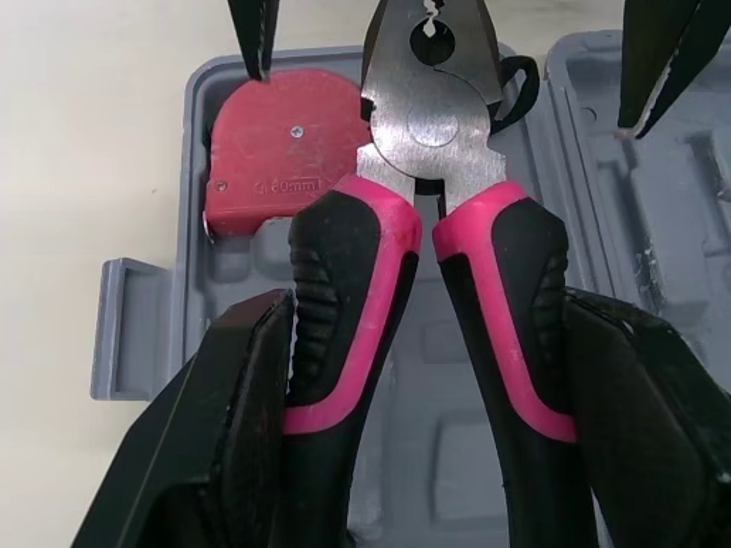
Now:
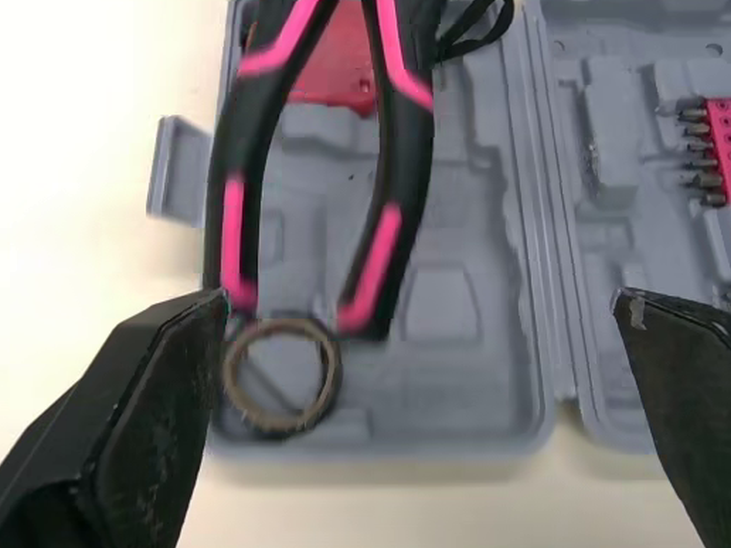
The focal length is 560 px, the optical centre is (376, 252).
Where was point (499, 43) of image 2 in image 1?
[522, 123]
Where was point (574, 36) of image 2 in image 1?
[606, 100]
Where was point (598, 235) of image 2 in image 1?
hidden
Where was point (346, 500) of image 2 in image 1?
out of view
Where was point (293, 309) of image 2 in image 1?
hidden
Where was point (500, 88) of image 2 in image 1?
[529, 181]
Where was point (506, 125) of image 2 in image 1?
hidden
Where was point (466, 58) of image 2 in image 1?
hidden
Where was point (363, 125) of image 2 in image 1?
hidden
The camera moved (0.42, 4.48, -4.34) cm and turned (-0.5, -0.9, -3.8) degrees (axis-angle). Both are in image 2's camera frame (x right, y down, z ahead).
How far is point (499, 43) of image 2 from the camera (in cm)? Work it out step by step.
Match in image 1: (522, 123)
Lens distortion: small
Corrected for the turn = (522, 123) rotated by (0.5, 0.9, 3.8) degrees = (540, 128)
Shift in y = 128 - 43 = 85 px
Pixels from centre = 128 - 252 = -124 px
Depth = (focal length * move down - pixels from centre * move ahead) / shift = (560 * 4.48 - (-124) * (-4.34)) / 85 = (2508.8 - 538.16) / 85 = 1970.64 / 85 = 23.2 cm
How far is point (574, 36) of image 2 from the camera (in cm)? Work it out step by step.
Match in image 1: (606, 100)
Lens distortion: small
Corrected for the turn = (606, 100) rotated by (0.5, 0.9, 3.8) degrees = (627, 110)
Shift in y = 110 - 36 = 74 px
Pixels from centre = 110 - 252 = -142 px
Depth = (focal length * move down - pixels from centre * move ahead) / shift = (560 * 4.48 - (-142) * (-4.34)) / 74 = (2508.8 - 616.28) / 74 = 1892.52 / 74 = 25.6 cm
